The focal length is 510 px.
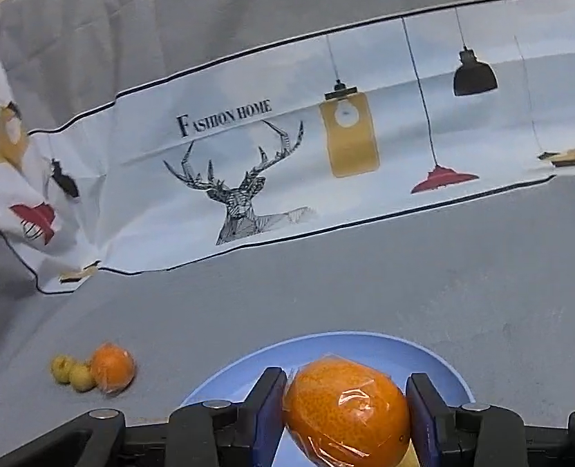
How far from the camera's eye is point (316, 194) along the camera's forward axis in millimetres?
638

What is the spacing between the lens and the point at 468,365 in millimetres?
324

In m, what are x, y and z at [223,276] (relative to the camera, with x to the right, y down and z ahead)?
(-0.067, 0.044, 0.537)

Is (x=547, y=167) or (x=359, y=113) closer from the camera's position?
(x=547, y=167)

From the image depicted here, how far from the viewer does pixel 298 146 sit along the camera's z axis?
662 mm

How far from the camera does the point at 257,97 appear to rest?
0.659 meters

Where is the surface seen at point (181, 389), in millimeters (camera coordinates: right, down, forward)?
(-87, 123, 394)

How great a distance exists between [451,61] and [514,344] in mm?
406

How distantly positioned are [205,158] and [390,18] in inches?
11.96

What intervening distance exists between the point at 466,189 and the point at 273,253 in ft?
0.732

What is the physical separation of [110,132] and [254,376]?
467mm

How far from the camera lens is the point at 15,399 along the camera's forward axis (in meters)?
0.433

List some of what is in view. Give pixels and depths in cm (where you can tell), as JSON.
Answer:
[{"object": "plate", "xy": [441, 372]}, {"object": "plastic-wrapped orange", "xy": [346, 418], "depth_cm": 11.8}]

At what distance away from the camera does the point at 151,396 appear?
15.61 inches

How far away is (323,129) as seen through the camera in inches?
25.67

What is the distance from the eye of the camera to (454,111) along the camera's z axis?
2.004 feet

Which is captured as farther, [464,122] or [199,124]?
[199,124]

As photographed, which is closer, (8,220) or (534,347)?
(534,347)
